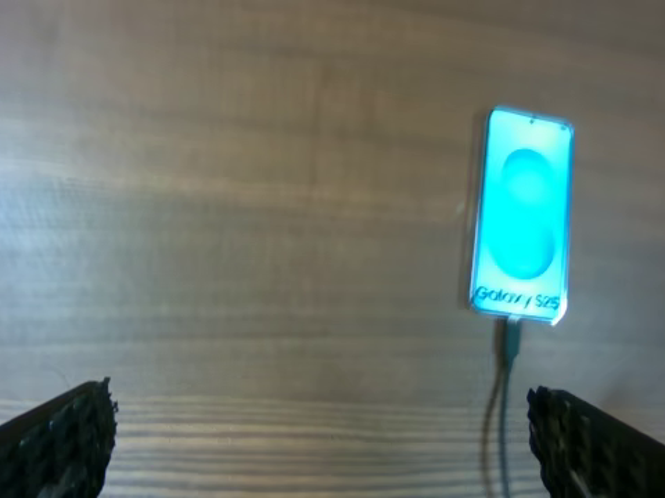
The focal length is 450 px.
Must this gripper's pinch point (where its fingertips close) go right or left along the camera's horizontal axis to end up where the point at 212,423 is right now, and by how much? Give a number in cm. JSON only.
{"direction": "left", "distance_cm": 7.1}

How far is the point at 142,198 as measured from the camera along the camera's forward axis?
0.273 m

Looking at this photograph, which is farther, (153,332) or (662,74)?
(662,74)

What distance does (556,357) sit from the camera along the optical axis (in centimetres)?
32.1

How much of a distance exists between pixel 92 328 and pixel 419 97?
26.0 cm

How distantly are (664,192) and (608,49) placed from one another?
0.124 m

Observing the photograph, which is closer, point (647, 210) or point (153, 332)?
point (153, 332)

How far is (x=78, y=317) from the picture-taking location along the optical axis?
259 millimetres

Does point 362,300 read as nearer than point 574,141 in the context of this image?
Yes

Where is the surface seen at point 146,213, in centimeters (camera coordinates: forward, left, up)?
(27.3, 11.3, 2.1)

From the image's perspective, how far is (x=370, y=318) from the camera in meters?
0.295

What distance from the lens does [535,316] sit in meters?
0.311

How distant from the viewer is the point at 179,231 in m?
0.276

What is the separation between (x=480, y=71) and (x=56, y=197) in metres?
0.299

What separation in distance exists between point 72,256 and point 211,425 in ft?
0.424

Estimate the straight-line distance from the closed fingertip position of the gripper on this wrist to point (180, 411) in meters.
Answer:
0.202

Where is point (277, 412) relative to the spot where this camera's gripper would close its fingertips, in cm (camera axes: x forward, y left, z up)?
(18.2, 3.3, -6.7)

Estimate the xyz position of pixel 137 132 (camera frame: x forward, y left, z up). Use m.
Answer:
(0.276, 0.120, 0.072)

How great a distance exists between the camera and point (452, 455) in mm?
298

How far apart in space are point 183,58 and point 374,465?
28.9 cm

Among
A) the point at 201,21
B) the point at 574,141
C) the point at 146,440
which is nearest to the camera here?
the point at 146,440

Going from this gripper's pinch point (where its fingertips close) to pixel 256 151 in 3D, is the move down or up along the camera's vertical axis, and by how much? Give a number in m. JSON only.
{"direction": "up", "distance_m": 0.097}

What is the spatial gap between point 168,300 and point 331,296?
10.1 cm

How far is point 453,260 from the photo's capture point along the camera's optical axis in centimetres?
31.2

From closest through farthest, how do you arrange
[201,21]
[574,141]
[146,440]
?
[146,440], [201,21], [574,141]

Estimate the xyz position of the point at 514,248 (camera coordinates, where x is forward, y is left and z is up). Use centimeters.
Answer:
(31.5, -12.7, 0.0)

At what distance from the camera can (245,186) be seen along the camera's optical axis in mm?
287
